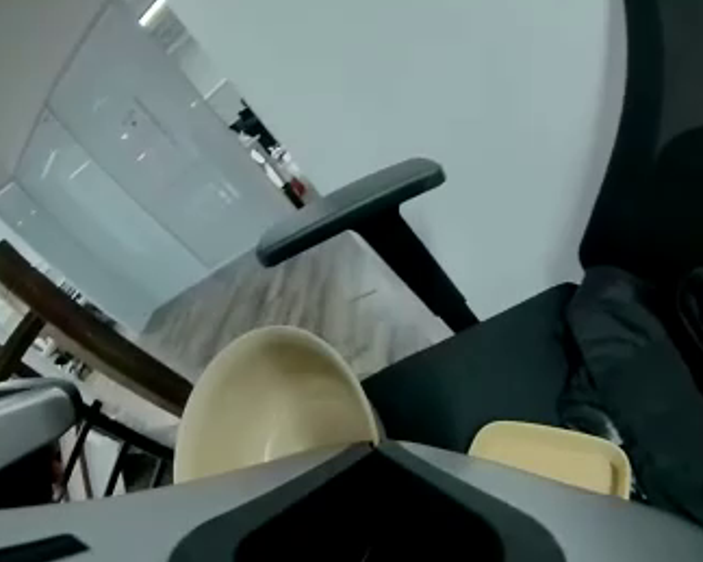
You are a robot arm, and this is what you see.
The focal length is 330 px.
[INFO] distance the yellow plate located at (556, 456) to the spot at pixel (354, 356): 110.9 cm
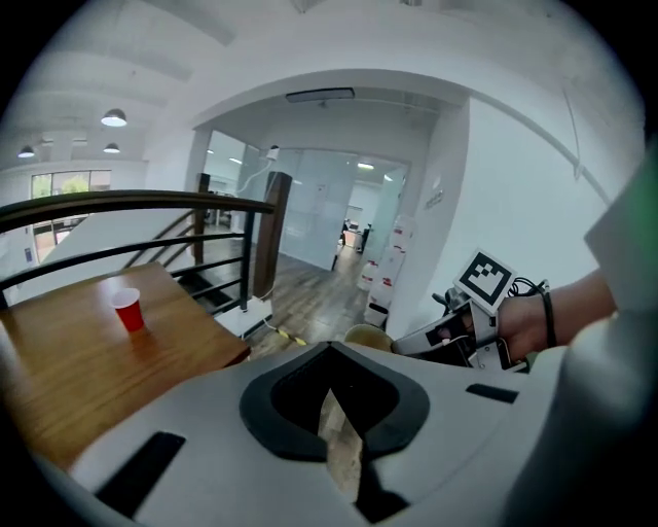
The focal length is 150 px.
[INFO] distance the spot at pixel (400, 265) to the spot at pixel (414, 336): 196.4 cm
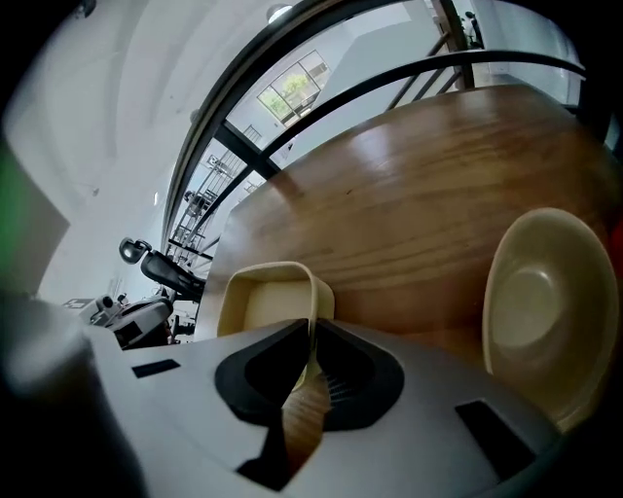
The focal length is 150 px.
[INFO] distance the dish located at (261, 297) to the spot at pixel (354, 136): 31.9 cm
